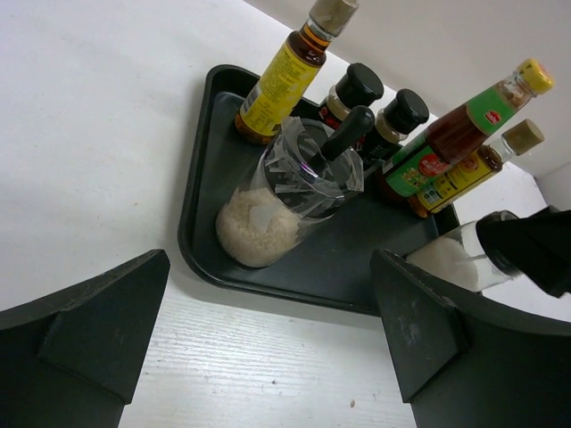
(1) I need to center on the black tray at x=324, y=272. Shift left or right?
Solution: right
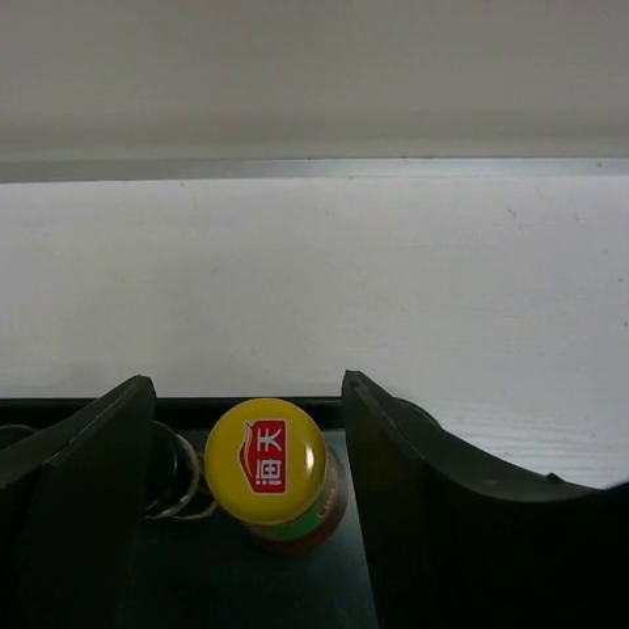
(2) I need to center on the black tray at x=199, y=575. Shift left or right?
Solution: left
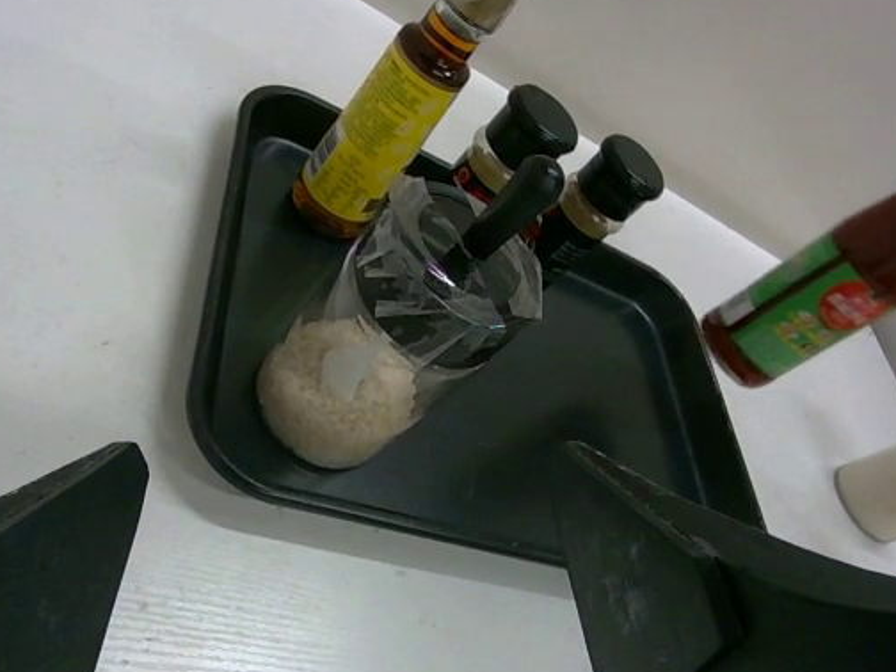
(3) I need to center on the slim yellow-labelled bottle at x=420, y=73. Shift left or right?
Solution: right
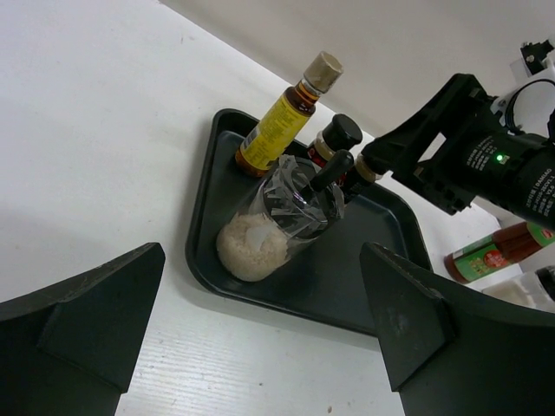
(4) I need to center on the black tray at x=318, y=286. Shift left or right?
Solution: right
